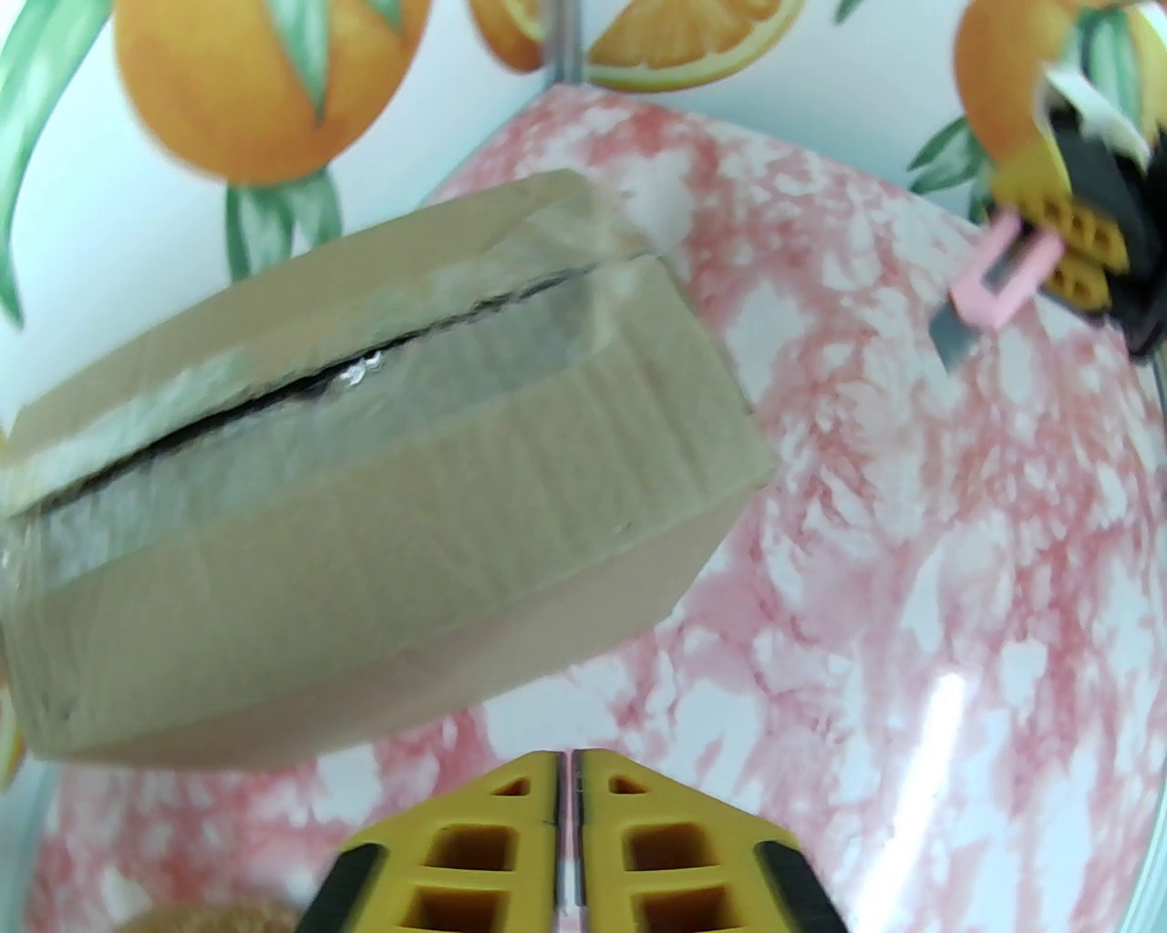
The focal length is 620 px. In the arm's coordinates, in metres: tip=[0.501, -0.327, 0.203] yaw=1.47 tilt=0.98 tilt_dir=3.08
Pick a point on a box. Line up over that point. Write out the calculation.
Box: pixel (443, 455)
Where the gripper would land: (559, 772)
Offset right in the picture ≈ -0.023 m
Offset up in the picture ≈ 0.070 m
Picture right, in the arm's axes = (cos(yaw), sin(yaw)) = (cos(1.47), sin(1.47)) = (0.101, 0.995)
Picture up, in the arm's axes = (-sin(yaw), cos(yaw)) = (-0.995, 0.101)
Move = offset right × picture right + offset up × picture up = -0.023 × (0.101, 0.995) + 0.070 × (-0.995, 0.101) = (-0.072, -0.016) m
Target = tip + move = (0.501, -0.327) + (-0.072, -0.016) = (0.429, -0.343) m
Distance to move = √((-0.072)² + (-0.016)²) = 0.074 m
Already lined up (within 0.02 m)? 0.074 ≥ 0.02, so no
